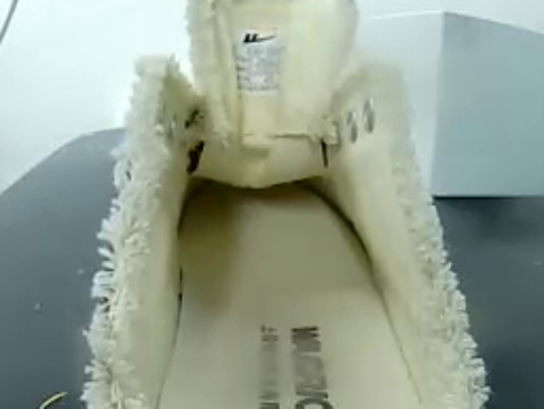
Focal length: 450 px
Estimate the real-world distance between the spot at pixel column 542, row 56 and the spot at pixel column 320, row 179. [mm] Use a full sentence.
The actual distance between the spot at pixel column 542, row 56 and the spot at pixel column 320, row 179 is close to 263 mm.

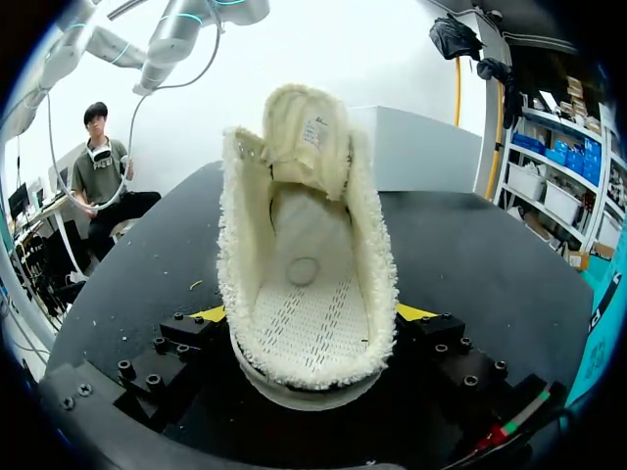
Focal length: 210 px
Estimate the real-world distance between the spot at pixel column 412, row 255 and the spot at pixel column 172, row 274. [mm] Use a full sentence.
The actual distance between the spot at pixel column 412, row 255 and the spot at pixel column 172, row 274 is close to 211 mm.

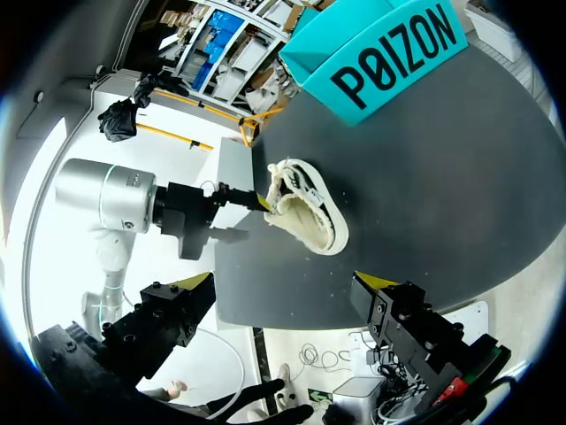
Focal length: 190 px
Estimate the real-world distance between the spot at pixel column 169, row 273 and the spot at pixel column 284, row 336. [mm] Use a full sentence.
The actual distance between the spot at pixel column 169, row 273 and the spot at pixel column 284, row 336 is close to 1112 mm.

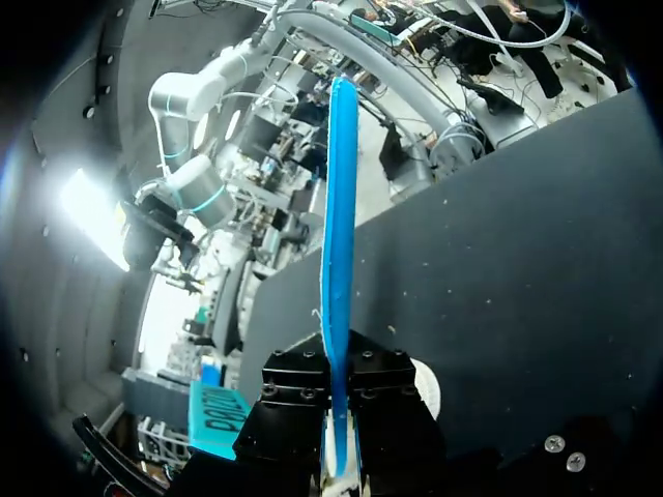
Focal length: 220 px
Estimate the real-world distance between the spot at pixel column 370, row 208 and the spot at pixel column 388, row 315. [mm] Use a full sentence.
The actual distance between the spot at pixel column 370, row 208 and the spot at pixel column 388, row 315 is close to 1540 mm.

